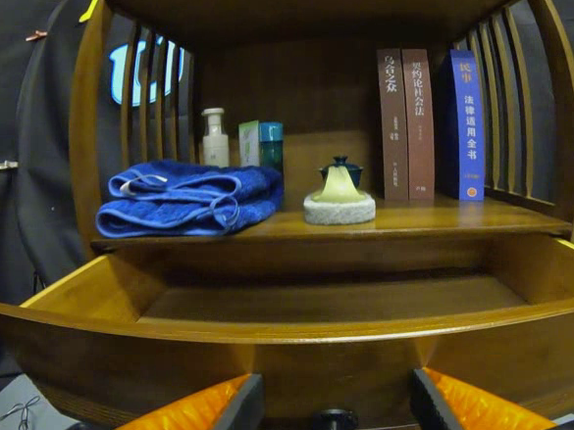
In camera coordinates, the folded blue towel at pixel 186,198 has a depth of 29.7cm.
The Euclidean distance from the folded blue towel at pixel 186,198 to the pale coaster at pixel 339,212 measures 14.6cm.
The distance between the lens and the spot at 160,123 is 47.3cm.
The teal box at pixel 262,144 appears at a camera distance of 51.1cm.
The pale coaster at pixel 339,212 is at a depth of 29.7cm.
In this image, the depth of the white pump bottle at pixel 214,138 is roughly 51.5cm.
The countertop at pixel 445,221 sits 28.4cm from the camera.
